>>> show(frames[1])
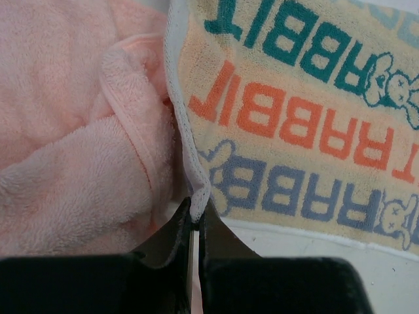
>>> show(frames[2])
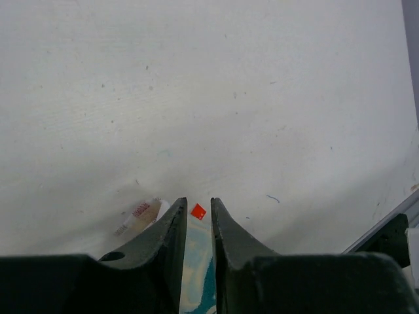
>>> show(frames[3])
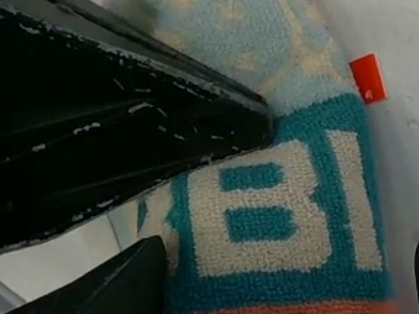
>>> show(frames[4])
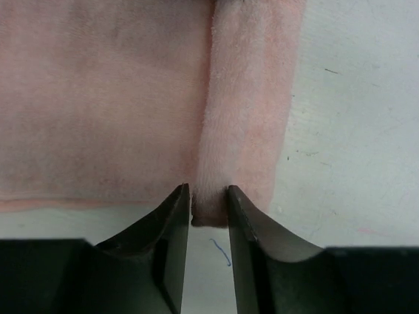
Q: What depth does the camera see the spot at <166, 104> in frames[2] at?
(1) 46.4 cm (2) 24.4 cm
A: (2)
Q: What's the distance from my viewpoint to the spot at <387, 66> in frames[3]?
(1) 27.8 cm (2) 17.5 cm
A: (2)
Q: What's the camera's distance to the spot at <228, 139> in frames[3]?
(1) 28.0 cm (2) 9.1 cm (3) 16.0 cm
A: (3)
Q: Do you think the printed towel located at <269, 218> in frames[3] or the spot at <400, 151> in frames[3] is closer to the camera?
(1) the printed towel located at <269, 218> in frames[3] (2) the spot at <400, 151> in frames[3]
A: (1)
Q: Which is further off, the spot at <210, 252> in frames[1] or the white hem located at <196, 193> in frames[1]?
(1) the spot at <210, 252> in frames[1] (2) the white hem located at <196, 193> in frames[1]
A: (2)
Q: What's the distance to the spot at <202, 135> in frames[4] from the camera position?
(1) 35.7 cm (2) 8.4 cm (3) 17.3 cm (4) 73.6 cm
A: (3)
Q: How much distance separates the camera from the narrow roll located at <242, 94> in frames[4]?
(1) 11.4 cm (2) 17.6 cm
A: (2)
